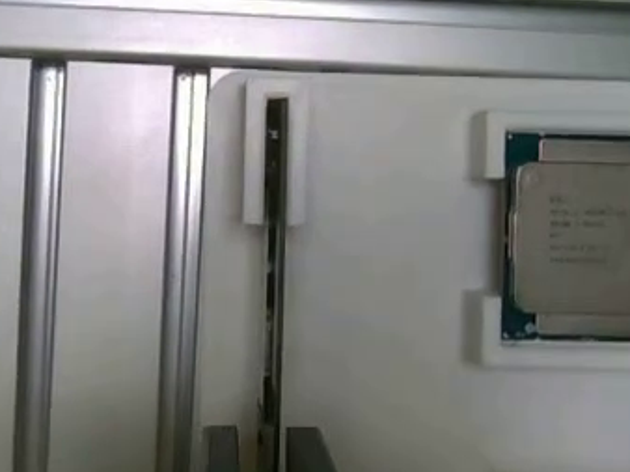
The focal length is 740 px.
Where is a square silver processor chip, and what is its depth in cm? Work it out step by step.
Pixel: (597, 226)
Opposite edges: (596, 163), (596, 316)
Apparent size = 316 - 163 = 153 px
Physical size ≈ 3.7 cm
Distance from the camera = focal length * physical size / apparent size = 740 * 3.7 / 153 = 17.9 cm
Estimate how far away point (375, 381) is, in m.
0.19
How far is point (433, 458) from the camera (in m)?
0.19
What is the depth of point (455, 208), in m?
0.19
